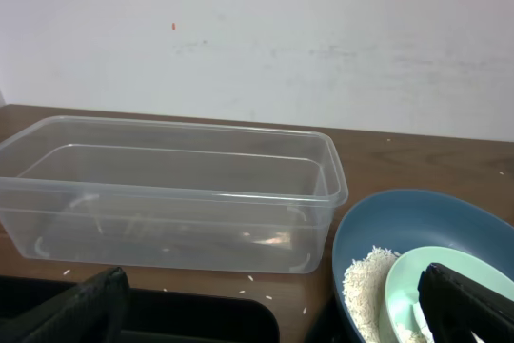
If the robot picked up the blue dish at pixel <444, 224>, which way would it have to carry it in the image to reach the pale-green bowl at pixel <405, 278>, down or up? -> down
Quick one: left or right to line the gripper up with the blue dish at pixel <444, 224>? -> right
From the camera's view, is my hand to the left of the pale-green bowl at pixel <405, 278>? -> yes
